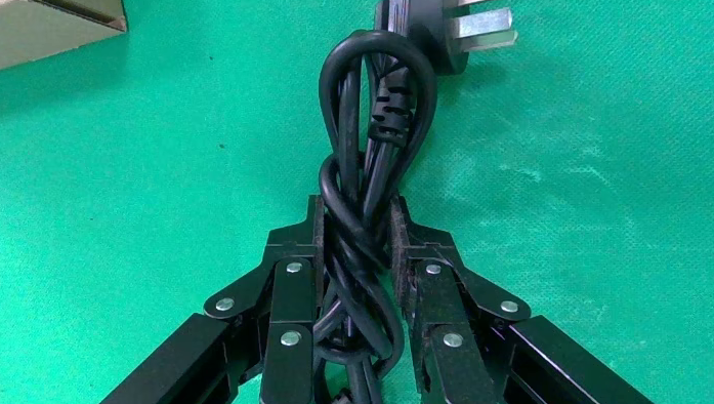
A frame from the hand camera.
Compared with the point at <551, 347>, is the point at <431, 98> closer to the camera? no
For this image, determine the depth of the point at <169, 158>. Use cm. 20.6
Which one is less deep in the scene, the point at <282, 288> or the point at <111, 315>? point at <282, 288>
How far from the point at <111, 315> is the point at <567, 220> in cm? 22.4
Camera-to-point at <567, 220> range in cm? 16.6
